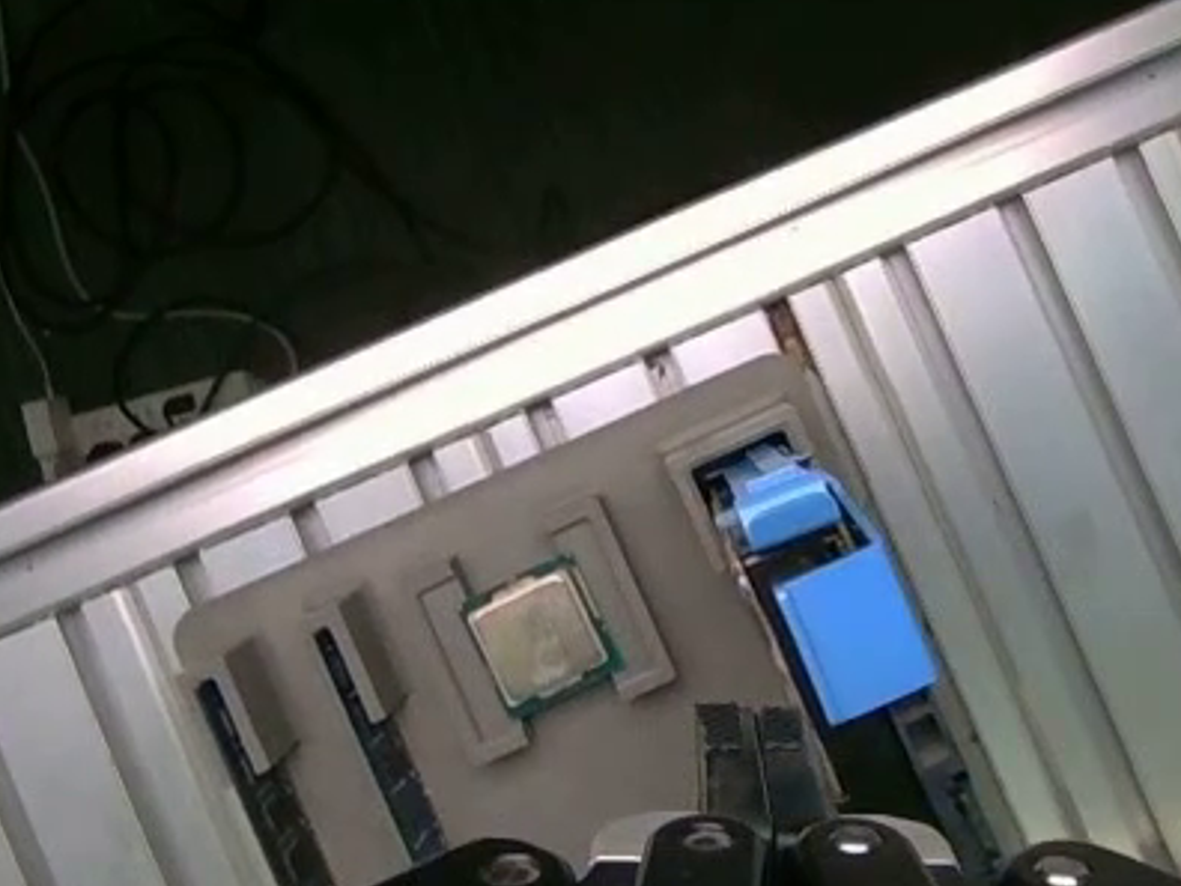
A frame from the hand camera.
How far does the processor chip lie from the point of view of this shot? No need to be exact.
13in
